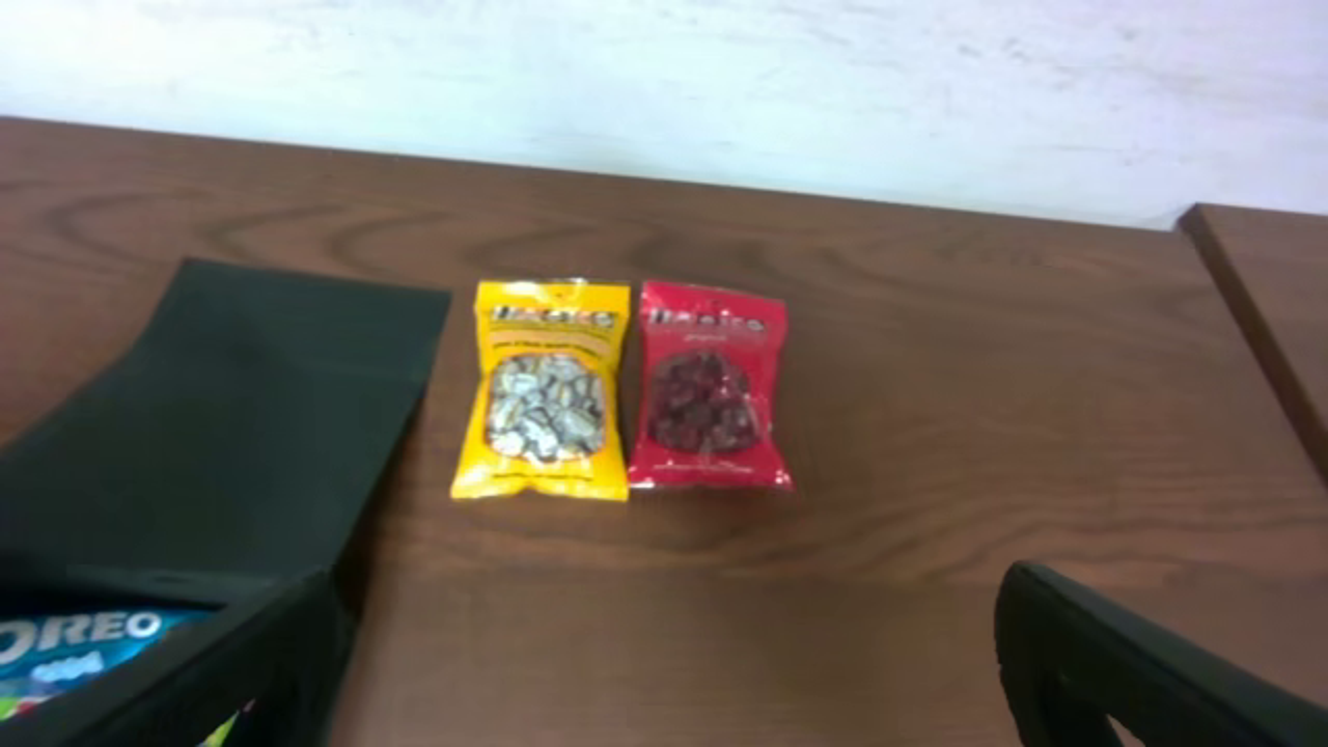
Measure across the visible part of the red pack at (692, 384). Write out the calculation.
Real size ~ 9.5 cm
Endpoints: (644, 384), (775, 384)
Apparent size = 775 - 644 = 131 px
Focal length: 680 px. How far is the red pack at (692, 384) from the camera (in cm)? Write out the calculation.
Distance from the camera = focal length * real size / apparent size = 680 * 9.5 / 131 = 49.3 cm
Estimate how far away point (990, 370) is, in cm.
55.3
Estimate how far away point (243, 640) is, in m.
0.077
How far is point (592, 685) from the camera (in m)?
0.395
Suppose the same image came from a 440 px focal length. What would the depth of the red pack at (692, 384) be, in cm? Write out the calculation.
Distance from the camera = focal length * real size / apparent size = 440 * 9.5 / 131 = 31.9 cm
